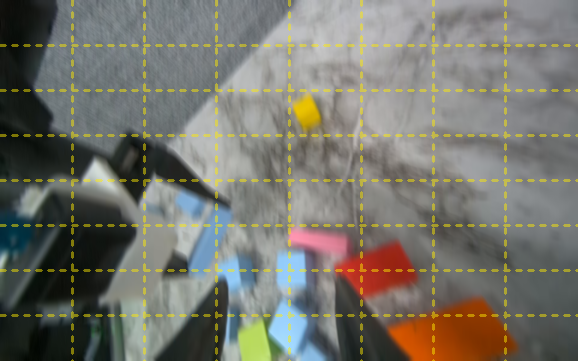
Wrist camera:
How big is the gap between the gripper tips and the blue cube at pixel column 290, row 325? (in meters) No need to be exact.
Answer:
0.11
